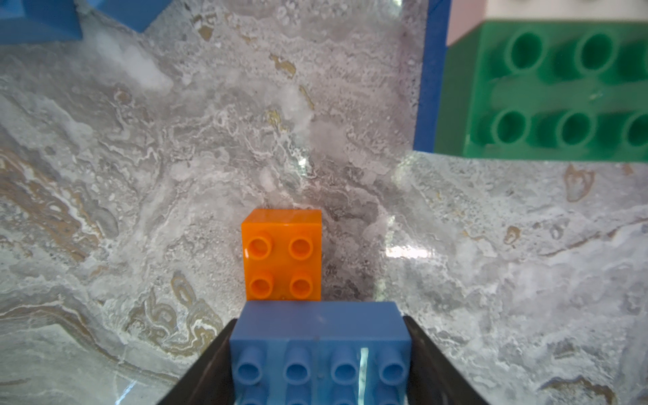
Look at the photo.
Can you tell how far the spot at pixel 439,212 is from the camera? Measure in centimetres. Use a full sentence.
From the viewpoint of this photo, the spot at pixel 439,212 is 11 centimetres away.
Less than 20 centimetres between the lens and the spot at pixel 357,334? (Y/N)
Y
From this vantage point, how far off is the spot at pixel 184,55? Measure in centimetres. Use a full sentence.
The distance from the camera to the spot at pixel 184,55 is 9 centimetres.
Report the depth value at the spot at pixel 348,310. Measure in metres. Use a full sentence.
The spot at pixel 348,310 has a depth from the camera of 0.09 metres.
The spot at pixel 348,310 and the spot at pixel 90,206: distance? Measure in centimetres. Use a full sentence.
The estimated distance from the spot at pixel 90,206 to the spot at pixel 348,310 is 13 centimetres.
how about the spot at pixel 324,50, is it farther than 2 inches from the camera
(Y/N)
Y
